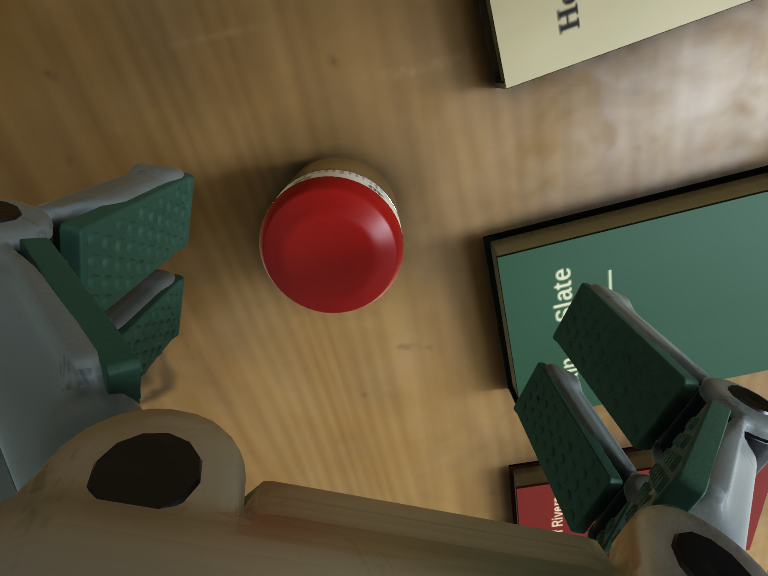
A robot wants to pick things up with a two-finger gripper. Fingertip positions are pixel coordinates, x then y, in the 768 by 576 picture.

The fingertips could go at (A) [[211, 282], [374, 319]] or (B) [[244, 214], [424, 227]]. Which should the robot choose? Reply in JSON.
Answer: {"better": "B", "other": "slips"}

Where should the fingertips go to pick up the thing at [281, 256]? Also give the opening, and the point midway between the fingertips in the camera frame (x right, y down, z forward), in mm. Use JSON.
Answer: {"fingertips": [[247, 206], [421, 252]], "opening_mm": 84, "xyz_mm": [-22, -27, 201]}

